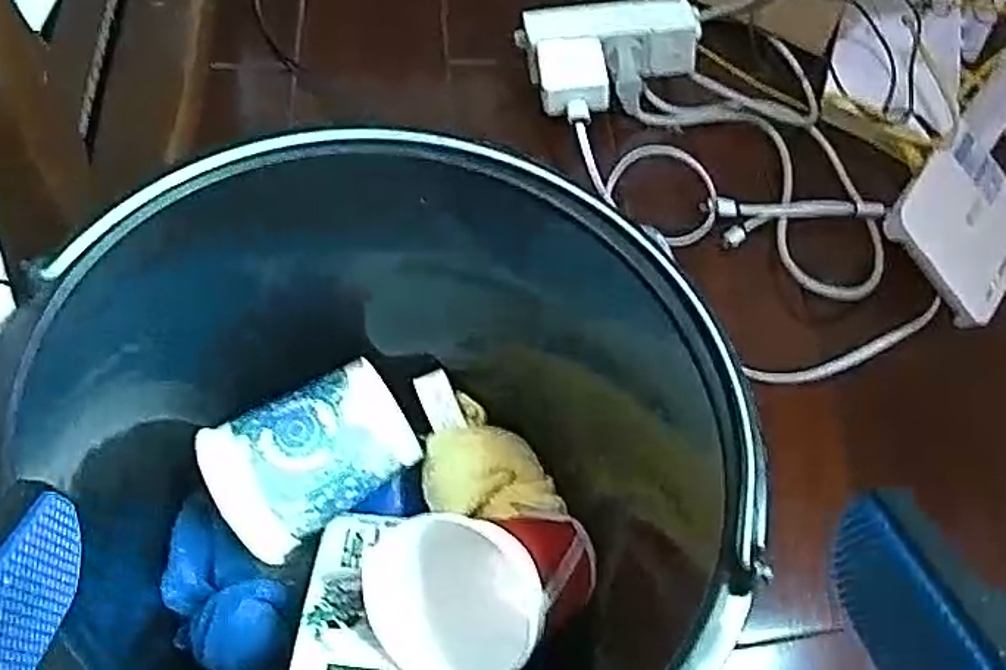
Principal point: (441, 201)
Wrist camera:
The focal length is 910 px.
(1) in camera coordinates (x forward, y right, z down), what is the position of the power strip? use m.
Solution: [0.653, 0.120, -0.135]
(2) Where would the white router be in the camera's coordinate system (x forward, y right, z down)? Give x, y, z in m.
Solution: [0.599, 0.378, 0.001]
(3) Express the location of the blue-patterned paper cup relative to the camera as a 3D vector in m, with the axes being x forward, y right, z down.
Solution: [0.370, -0.059, 0.097]
